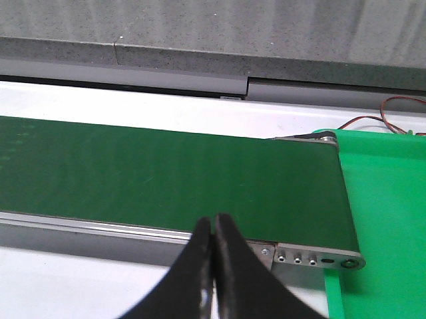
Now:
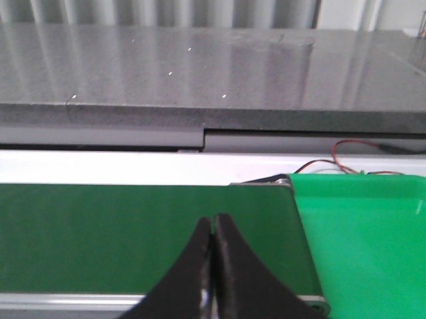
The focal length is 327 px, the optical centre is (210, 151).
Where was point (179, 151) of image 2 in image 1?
[221, 98]
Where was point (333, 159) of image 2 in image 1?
[381, 116]
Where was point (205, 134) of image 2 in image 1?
[249, 82]
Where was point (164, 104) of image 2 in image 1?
[210, 49]
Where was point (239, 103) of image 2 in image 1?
[288, 51]
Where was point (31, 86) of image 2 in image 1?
[78, 24]
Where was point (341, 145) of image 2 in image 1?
[391, 101]
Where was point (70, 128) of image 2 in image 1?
[116, 69]
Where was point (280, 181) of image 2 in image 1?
[326, 138]
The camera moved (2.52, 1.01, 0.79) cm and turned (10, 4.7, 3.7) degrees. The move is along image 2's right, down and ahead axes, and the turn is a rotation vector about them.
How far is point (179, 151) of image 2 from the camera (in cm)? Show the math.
In image 1: (221, 98)
Lens distortion: small
With the camera's turn undone = (221, 98) rotated by (-10, -4.7, -3.7) degrees = (193, 156)
Shift in x = 193 − 179 = 14 px
Pixels from centre = 193 − 210 = -17 px
Depth = (focal length × move right − pixels from centre × move ahead) / shift = (327 × 2.52 − (-17) × 0.79) / 14 = (824.04 − (-13.43)) / 14 = 837.47 / 14 = 59.8 cm
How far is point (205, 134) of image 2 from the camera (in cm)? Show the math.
In image 1: (249, 82)
Lens distortion: small
With the camera's turn undone = (249, 82) rotated by (-10, -4.7, -3.7) degrees = (219, 139)
Shift in x = 219 − 205 = 14 px
Pixels from centre = 219 − 210 = 9 px
Depth = (focal length × move right − pixels from centre × move ahead) / shift = (327 × 2.52 − 9 × 0.79) / 14 = (824.04 − 7.11) / 14 = 816.93 / 14 = 58.4 cm
